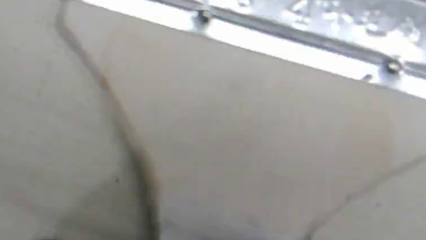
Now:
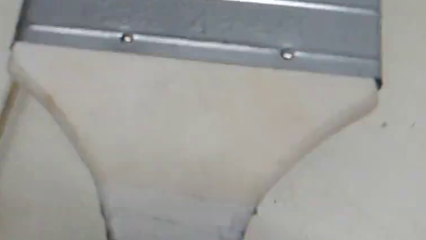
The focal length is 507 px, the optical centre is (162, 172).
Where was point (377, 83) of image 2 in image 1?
moved
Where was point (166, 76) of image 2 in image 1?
moved
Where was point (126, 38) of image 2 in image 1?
moved
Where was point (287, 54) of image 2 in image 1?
moved
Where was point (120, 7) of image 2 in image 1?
out of view
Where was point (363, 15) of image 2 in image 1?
moved
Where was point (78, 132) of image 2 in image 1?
moved
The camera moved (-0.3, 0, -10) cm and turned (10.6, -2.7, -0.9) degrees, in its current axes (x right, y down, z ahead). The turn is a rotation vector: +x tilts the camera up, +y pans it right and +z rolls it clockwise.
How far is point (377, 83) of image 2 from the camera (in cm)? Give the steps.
Match in image 1: it moved, so can't triangulate
Depth ≈ 10.1 cm
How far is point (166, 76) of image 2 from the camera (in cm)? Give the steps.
Match in image 1: it moved, so can't triangulate
Depth ≈ 10.1 cm
